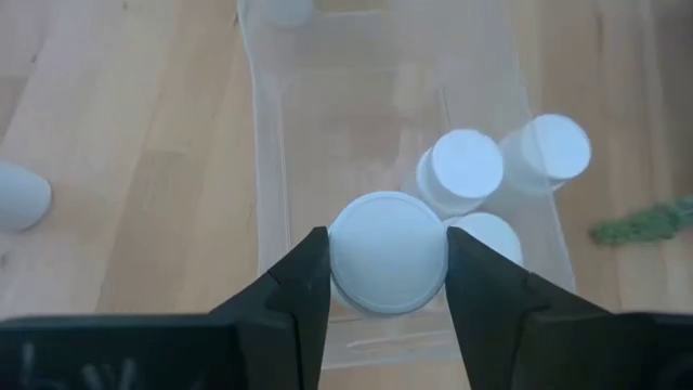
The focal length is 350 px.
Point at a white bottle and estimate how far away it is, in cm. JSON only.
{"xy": [456, 178], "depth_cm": 16.5}
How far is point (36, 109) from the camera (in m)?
0.24
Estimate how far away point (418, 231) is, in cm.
10.0
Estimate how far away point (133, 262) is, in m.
0.22
